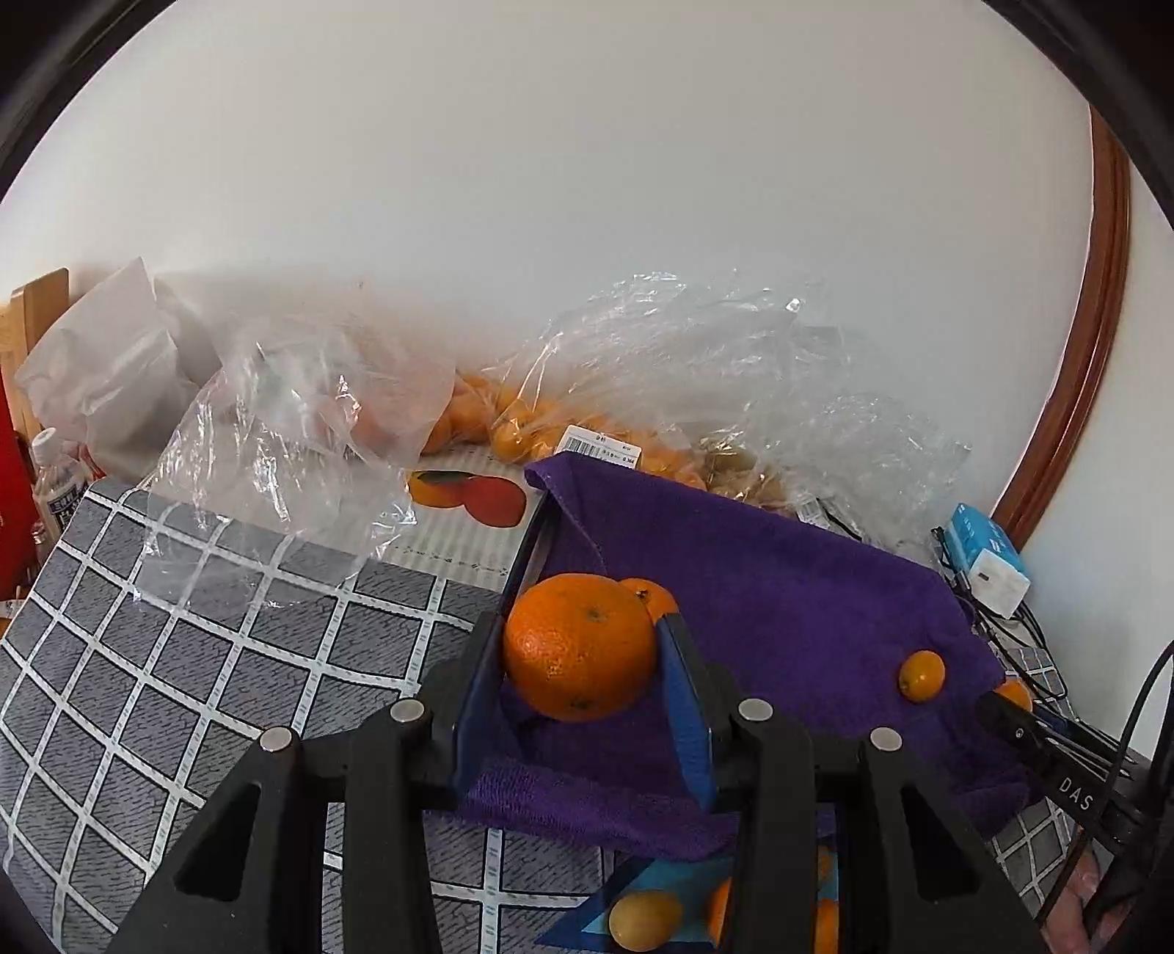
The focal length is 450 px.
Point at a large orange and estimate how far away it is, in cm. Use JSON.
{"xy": [580, 641], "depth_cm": 9.9}
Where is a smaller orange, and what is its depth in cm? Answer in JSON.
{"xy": [923, 674], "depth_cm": 20.4}
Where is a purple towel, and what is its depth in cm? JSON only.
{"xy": [817, 617], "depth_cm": 26.2}
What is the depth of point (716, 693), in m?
0.082
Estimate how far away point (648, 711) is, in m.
0.183
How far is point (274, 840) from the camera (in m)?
0.041
